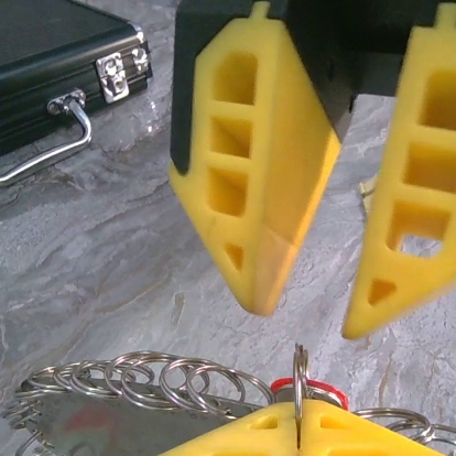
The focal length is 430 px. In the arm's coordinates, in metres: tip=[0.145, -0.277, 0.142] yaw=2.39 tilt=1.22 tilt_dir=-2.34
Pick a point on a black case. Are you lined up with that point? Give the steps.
Black case: pixel (9, 55)
Where the gripper would land if it went straight down: below the picture
Error right in the picture: about -0.231 m
Error up in the picture: about 0.322 m
Picture right, in the arm's axes = (cos(yaw), sin(yaw)) = (cos(2.39), sin(2.39)) = (-0.731, 0.683)
Picture up, in the arm's axes = (-sin(yaw), cos(yaw)) = (-0.683, -0.731)
Move = error right * picture right + error up * picture up = -0.231 * (-0.731, 0.683) + 0.322 * (-0.683, -0.731) = (-0.051, -0.393) m
Goal = tip + move = (0.145, -0.277) + (-0.051, -0.393) = (0.094, -0.670) m
Distance to move = sqrt((-0.051)^2 + (-0.393)^2) = 0.396 m
Lined up (within 0.02 m)? 0.396 >= 0.02, so no
